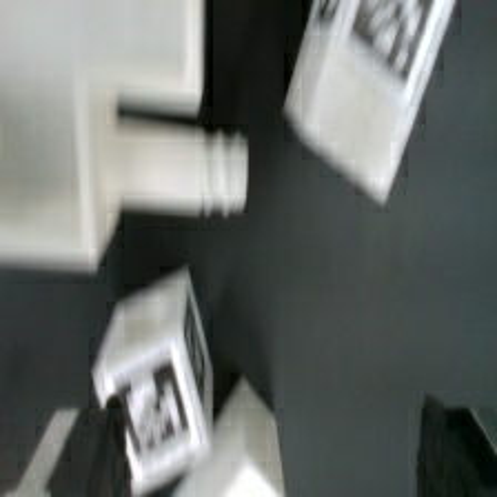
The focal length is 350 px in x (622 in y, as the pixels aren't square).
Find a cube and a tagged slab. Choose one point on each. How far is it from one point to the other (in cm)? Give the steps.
Cube: pixel (151, 378), depth: about 11.7 cm
Tagged slab: pixel (367, 85), depth: about 10.4 cm
Difference across the image: about 8.5 cm
Depth difference = 11.7 - 10.4 = 1.3 cm
Total distance = sqrt(difference across the image^2 + depth difference^2) = sqrt(8.5^2 + 1.3^2) = 8.6 cm
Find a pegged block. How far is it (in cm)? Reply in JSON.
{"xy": [189, 169], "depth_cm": 11.3}
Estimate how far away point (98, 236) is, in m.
0.108
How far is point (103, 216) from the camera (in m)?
0.110
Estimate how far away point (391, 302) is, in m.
0.154
